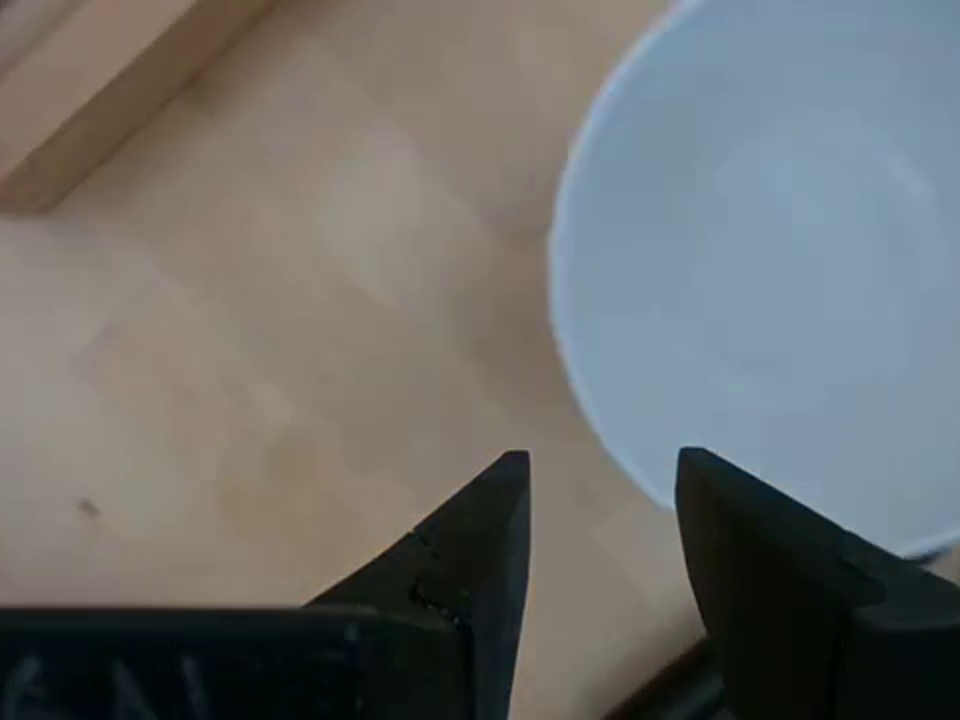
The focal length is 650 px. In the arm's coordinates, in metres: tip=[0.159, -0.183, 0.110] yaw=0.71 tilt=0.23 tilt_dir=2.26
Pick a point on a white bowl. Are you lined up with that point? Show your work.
White bowl: pixel (857, 239)
Where the gripper would land: (568, 376)
Gap right in the image ≈ 0.096 m
Gap up in the image ≈ 0.046 m
Image right, in the arm's axes = (cos(yaw), sin(yaw)) = (cos(0.71), sin(0.71)) = (0.758, 0.652)
Image up, in the arm's axes = (-sin(yaw), cos(yaw)) = (-0.652, 0.758)
Move = gap right * image right + gap up * image up = 0.096 * (0.758, 0.652) + 0.046 * (-0.652, 0.758) = (0.043, 0.097) m
Goal = tip + move = (0.159, -0.183) + (0.043, 0.097) = (0.202, -0.086) m
Length of the move = sqrt(0.043^2 + 0.097^2) = 0.106 m
Lined up (within 0.02 m)? 0.106 >= 0.02, so no
